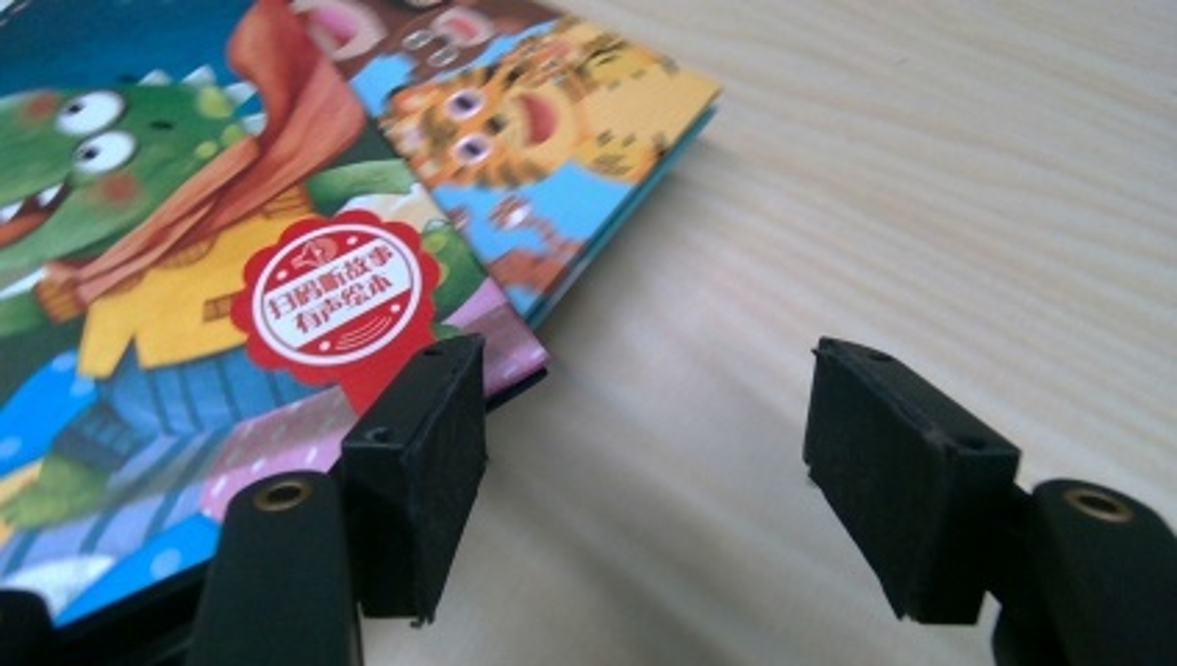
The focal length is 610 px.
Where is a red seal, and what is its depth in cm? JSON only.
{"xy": [331, 306], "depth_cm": 10.9}
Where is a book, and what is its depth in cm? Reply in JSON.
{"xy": [240, 265], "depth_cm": 10.4}
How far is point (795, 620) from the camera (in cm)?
12.2
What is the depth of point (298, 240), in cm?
10.7
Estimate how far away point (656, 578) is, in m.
0.126
